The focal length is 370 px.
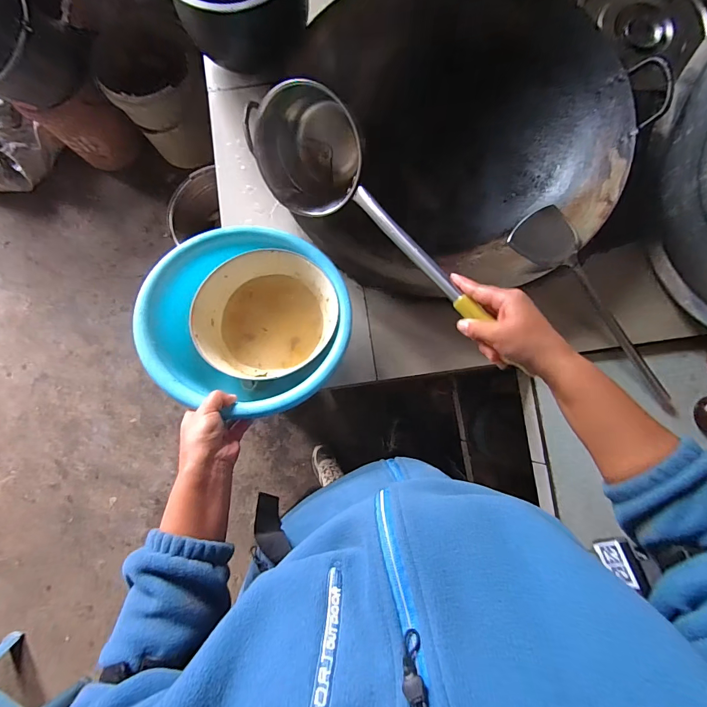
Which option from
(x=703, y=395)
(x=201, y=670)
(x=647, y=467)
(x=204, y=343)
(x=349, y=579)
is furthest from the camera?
(x=703, y=395)

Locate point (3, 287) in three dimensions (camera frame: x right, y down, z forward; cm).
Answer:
(-143.3, -27.2, 149.4)

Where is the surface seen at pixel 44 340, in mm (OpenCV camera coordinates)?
(-1258, -57, 1485)

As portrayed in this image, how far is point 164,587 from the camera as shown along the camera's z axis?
330 millimetres

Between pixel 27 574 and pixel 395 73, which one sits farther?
pixel 27 574

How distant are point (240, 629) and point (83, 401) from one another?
1.556m

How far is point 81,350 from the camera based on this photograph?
146.7 centimetres

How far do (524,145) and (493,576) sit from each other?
2.582 feet

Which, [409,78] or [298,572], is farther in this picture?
[409,78]

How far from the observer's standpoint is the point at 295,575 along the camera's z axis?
0.896 ft

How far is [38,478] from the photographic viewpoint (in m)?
1.373

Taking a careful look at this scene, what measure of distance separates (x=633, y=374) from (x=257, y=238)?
64.0 cm

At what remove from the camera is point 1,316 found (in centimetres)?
149.2

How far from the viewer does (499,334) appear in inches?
15.02

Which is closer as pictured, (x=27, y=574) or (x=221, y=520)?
(x=221, y=520)

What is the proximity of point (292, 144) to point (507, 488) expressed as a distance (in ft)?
3.066

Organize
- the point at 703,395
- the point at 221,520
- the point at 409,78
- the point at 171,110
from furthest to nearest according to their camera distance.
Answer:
the point at 171,110 → the point at 409,78 → the point at 703,395 → the point at 221,520

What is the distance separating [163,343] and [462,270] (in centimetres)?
51.4

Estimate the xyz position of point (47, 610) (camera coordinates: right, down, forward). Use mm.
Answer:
(-1102, 926, 1318)

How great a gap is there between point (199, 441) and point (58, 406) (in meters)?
1.407

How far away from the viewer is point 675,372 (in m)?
0.636

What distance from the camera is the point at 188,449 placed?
1.305 ft

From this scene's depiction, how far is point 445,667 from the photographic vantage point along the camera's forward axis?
0.658 ft
